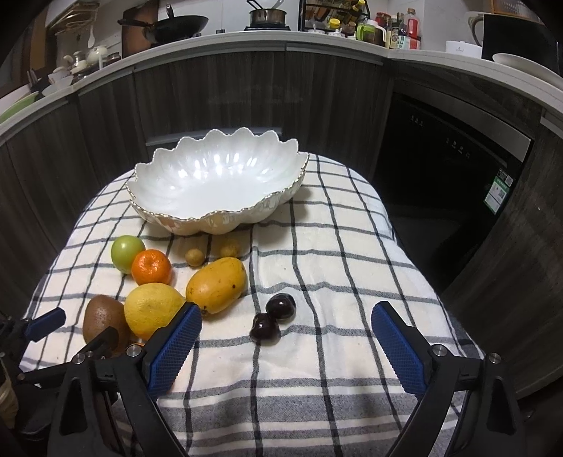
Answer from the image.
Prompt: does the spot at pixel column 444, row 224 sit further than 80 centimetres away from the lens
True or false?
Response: false

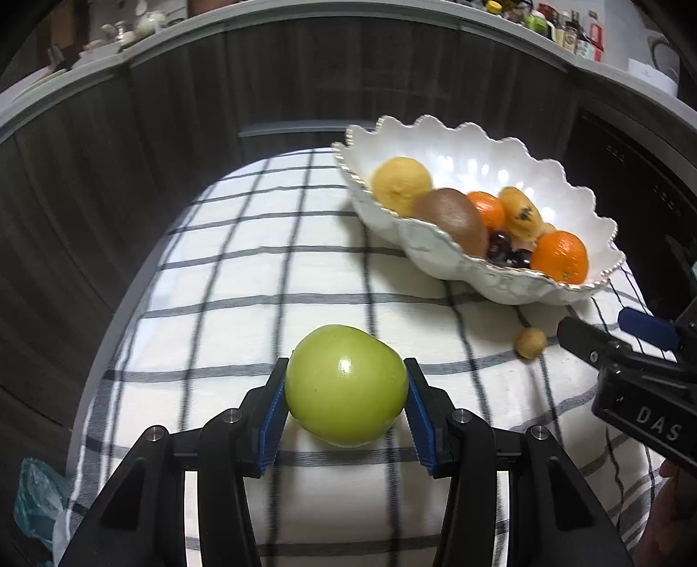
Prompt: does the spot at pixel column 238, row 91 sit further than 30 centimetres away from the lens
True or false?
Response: true

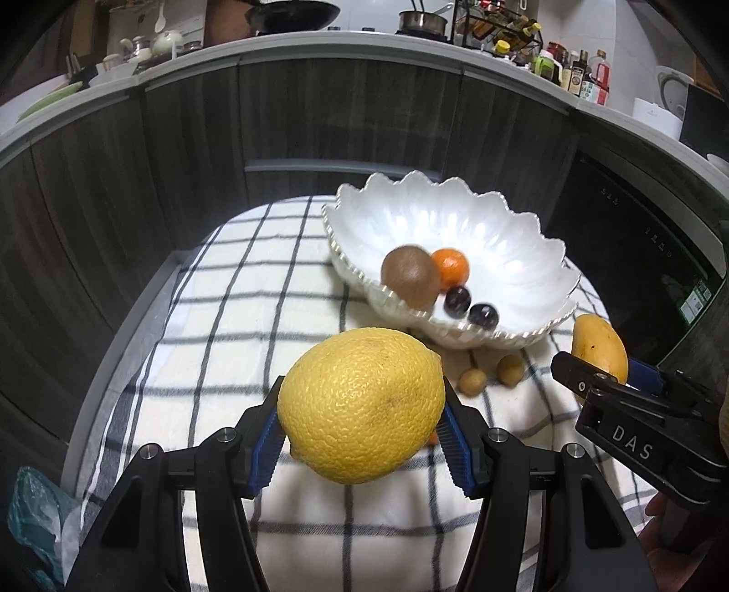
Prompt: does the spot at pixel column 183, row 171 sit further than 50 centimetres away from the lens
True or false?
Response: true

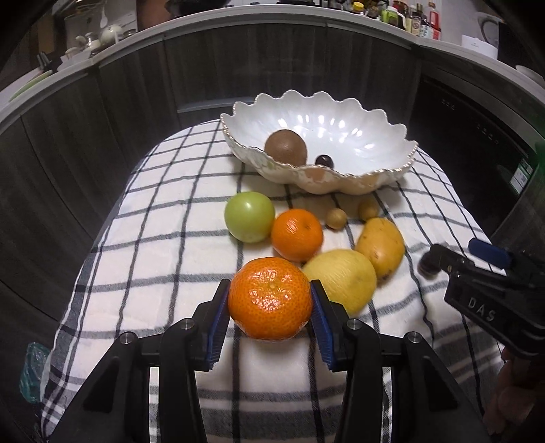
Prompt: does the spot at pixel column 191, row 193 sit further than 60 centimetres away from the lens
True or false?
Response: false

